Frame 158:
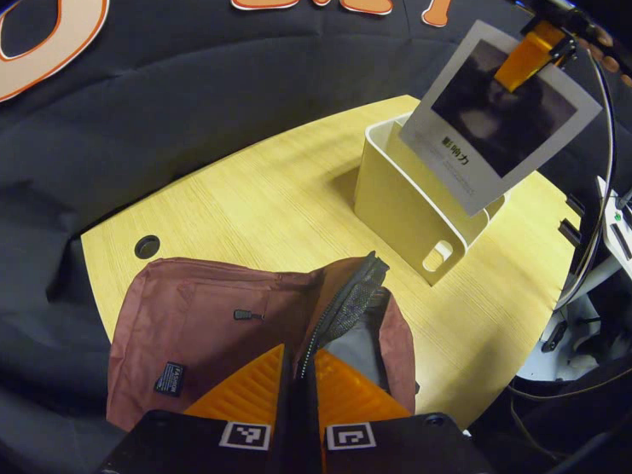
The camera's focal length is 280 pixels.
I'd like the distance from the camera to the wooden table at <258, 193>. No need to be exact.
19 in.
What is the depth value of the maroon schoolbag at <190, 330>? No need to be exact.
11 in.
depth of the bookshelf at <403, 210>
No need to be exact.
14 in.
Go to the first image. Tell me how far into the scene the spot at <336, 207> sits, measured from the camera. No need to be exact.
19 in.
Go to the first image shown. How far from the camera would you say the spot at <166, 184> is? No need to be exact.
19 in.
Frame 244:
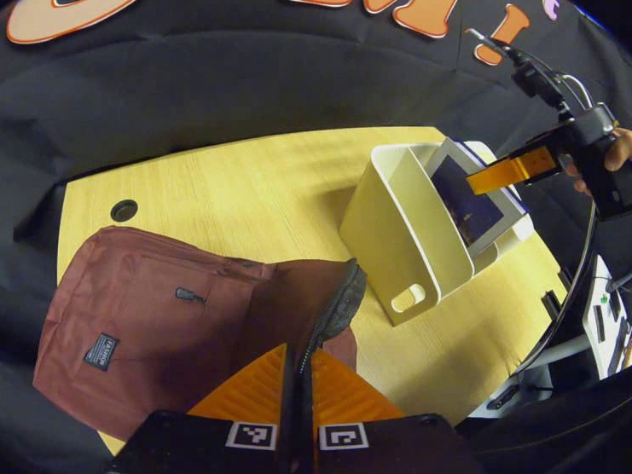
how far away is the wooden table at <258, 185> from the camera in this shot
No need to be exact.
18 in.
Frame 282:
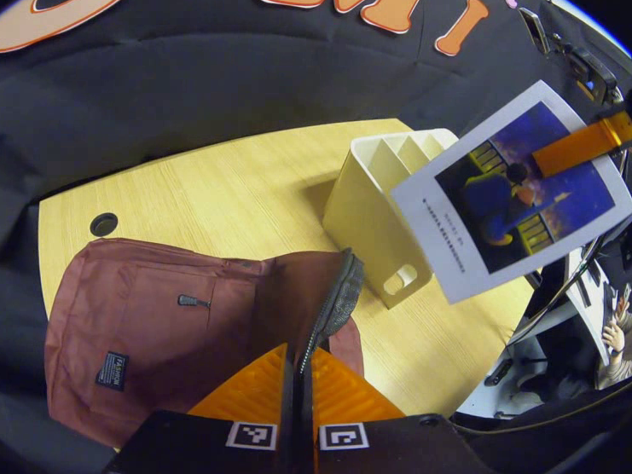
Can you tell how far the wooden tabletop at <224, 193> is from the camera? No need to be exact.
18 in.
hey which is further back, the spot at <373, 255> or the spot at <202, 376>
The spot at <373, 255>.
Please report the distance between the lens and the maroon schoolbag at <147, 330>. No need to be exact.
9 in.
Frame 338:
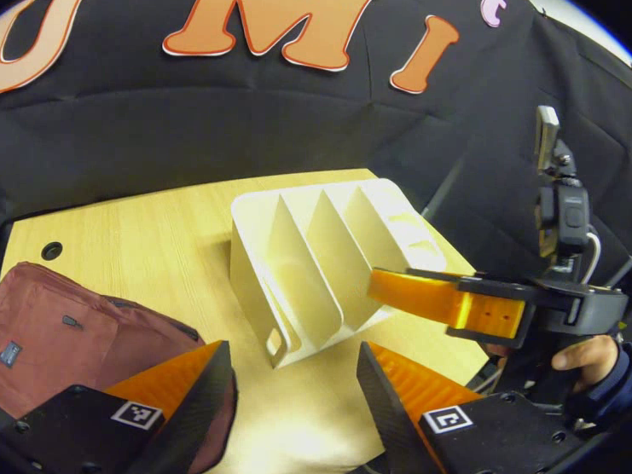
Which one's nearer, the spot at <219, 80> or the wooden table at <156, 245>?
The spot at <219, 80>.
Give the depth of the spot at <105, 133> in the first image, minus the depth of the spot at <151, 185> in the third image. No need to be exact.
-5 in.
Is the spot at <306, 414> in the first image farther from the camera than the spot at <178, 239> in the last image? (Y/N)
N.
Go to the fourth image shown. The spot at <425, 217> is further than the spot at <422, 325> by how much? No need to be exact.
25 in.
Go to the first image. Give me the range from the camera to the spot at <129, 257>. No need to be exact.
15 in.
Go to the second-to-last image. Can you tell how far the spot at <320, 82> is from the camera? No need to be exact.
19 in.
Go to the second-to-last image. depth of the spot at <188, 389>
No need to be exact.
8 in.
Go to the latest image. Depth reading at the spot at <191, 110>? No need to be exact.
16 in.
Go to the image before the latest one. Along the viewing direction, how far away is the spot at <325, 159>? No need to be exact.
23 in.
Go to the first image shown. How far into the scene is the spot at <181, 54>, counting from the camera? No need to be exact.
10 in.
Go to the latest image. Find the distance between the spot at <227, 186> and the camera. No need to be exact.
25 in.
